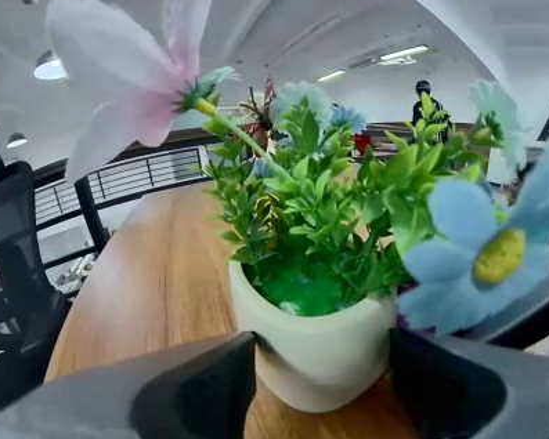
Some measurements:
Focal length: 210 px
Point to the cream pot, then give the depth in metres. (320, 343), 0.092 m
